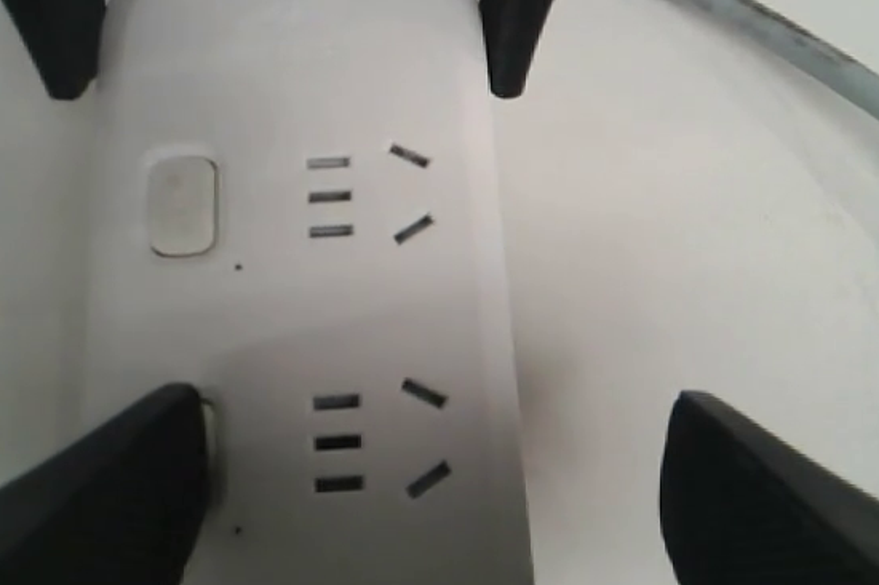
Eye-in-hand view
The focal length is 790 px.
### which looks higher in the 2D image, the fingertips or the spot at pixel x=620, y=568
The fingertips are higher in the 2D image.

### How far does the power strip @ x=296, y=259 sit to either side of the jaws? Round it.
Close to 2 cm to the left.

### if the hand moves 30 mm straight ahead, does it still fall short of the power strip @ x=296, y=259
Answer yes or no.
No

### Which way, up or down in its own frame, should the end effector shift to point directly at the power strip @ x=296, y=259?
It's up.

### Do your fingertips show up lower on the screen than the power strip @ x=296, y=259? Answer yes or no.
Yes.

